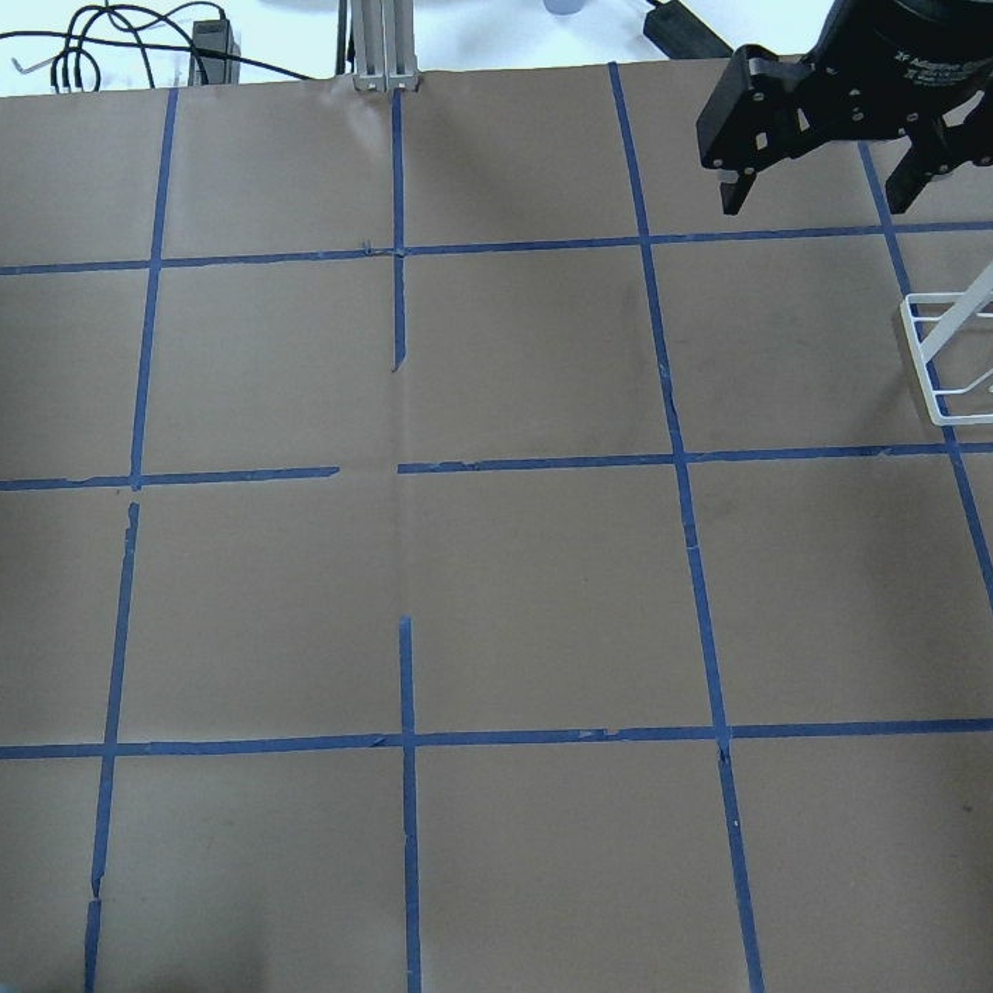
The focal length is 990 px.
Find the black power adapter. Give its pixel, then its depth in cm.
(672, 27), 116.3 cm
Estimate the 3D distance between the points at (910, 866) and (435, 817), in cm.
35.1
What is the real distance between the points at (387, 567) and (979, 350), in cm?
57.8
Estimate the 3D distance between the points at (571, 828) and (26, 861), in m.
0.422
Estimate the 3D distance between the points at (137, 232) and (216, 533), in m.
0.350
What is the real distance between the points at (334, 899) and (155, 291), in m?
0.591
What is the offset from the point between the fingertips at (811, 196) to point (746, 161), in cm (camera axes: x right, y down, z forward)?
-5.4, -0.5, -4.6
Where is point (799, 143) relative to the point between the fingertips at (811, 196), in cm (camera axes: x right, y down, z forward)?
-3.6, -0.6, -6.8
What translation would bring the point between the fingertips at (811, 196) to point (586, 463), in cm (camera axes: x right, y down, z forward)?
-6.1, 14.3, 31.8
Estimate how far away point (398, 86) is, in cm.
105.2
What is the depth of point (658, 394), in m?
0.902
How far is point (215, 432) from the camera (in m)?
0.909
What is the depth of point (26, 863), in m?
0.763
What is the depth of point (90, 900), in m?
0.747
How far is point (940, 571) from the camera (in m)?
0.823
